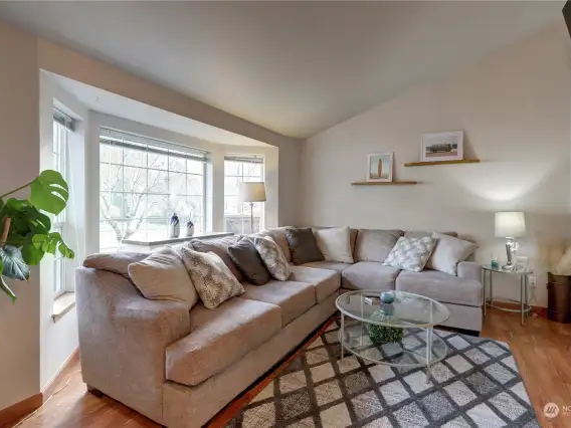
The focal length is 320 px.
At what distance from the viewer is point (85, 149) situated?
108 inches

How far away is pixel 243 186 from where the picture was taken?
12.9ft

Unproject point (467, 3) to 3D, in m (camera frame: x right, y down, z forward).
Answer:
(1.46, -1.68, 2.48)

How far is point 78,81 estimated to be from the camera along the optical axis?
2124mm

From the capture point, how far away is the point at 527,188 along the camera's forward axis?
3460 millimetres

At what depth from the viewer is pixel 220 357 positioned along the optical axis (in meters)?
1.71

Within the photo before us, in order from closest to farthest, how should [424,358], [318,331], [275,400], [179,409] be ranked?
[179,409]
[275,400]
[424,358]
[318,331]

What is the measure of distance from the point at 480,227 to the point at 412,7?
8.39 ft

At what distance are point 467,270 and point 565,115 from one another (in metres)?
2.01

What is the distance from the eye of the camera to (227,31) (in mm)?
2211

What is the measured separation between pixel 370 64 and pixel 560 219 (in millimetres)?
2626

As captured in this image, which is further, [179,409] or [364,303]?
[364,303]

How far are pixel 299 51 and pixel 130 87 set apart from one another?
136 cm

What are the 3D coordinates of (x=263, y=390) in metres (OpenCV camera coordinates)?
(-0.13, 1.11, 2.00)

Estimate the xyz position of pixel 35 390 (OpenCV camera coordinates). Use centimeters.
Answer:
(-145, 102, 190)

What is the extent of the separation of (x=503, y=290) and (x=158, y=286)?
3.69 meters

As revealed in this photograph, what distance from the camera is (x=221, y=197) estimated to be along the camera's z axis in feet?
13.9

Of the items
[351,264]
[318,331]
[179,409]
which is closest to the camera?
[179,409]

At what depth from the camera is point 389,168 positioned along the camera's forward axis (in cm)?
421

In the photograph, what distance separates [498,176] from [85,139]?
13.9ft

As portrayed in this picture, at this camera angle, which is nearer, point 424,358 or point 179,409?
point 179,409

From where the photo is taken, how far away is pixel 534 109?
134 inches

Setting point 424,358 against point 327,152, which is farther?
point 327,152
